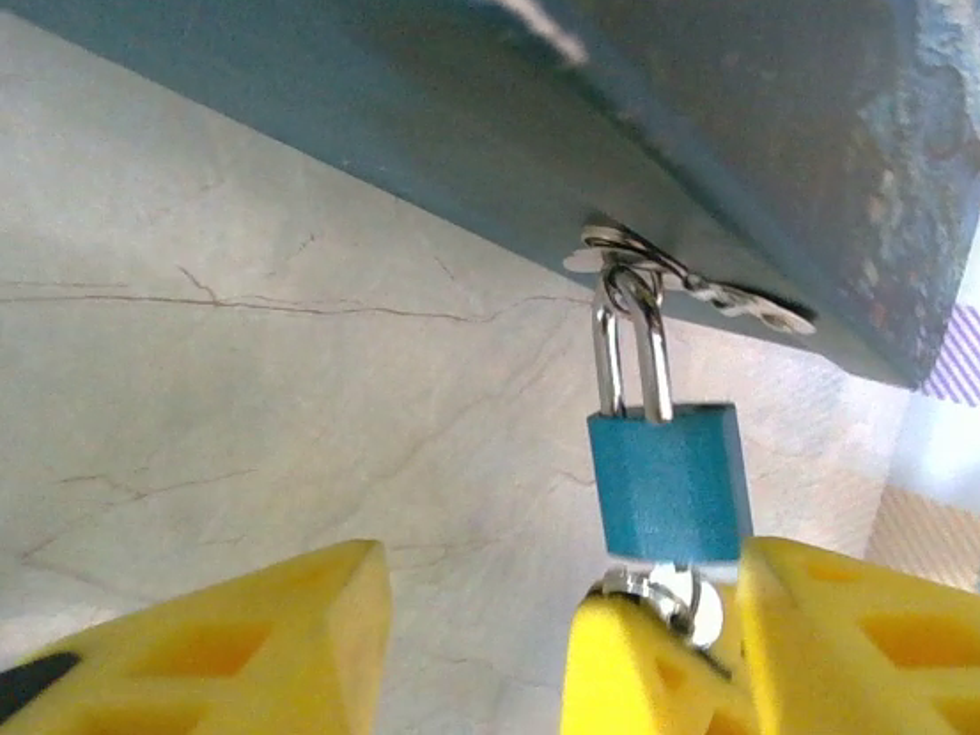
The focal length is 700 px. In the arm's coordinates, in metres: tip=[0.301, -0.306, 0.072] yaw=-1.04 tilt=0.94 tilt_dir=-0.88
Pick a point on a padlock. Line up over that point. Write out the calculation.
Padlock: pixel (668, 479)
Going straight down, the gripper lands at: (324, 459)
Error right in the image ≈ 0.027 m
Error up in the image ≈ 0.002 m
Image right, in the arm's axes = (cos(yaw), sin(yaw)) = (cos(-1.04), sin(-1.04)) = (0.506, -0.862)
Image up, in the arm's axes = (-sin(yaw), cos(yaw)) = (0.862, 0.506)
Move = error right × image right + error up × image up = 0.027 × (0.506, -0.862) + 0.002 × (0.862, 0.506) = (0.015, -0.022) m
New position = tip + move = (0.301, -0.306) + (0.015, -0.022) = (0.316, -0.328) m
Length of the move = √(0.015² + (-0.022)²) = 0.027 m
Lined up already (within 0.02 m)? 0.027 ≥ 0.02, so no
